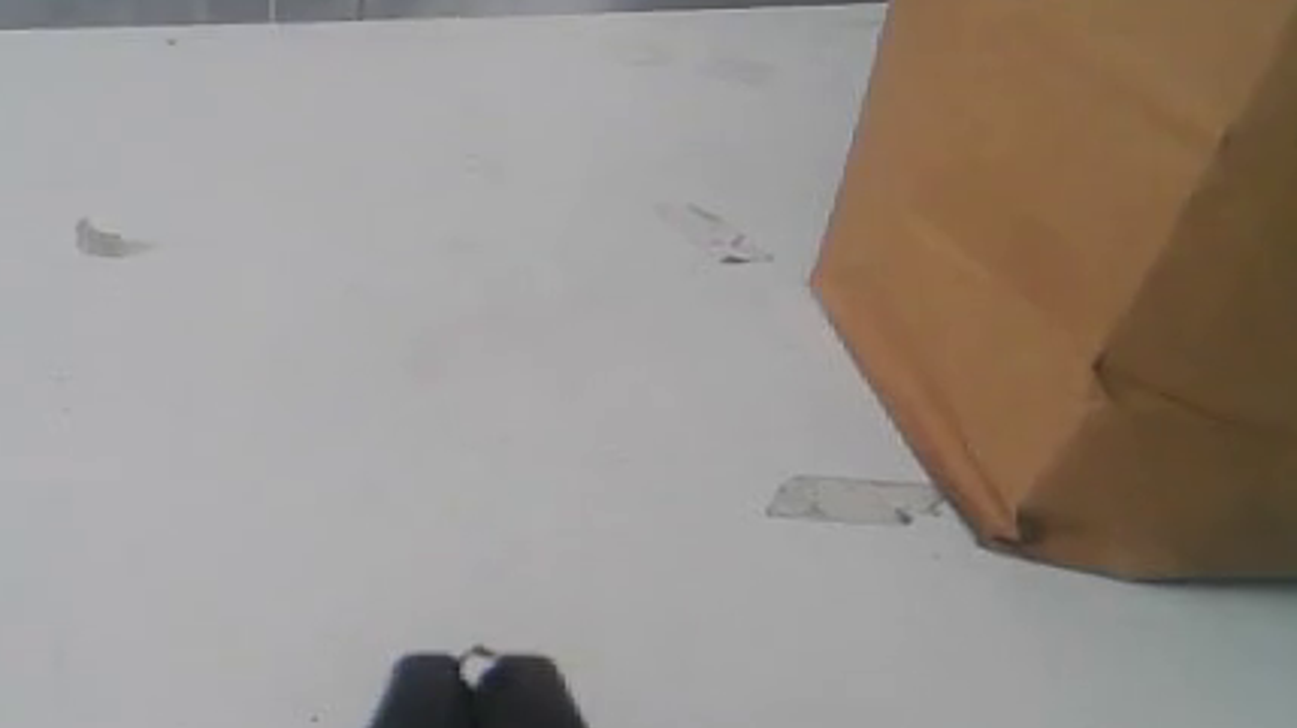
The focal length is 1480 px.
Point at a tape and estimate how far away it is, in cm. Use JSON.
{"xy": [854, 499], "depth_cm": 42.5}
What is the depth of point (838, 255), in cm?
49.1
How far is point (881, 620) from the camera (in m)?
0.382
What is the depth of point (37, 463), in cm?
41.5
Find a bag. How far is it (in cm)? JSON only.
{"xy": [1156, 161], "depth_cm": 34.1}
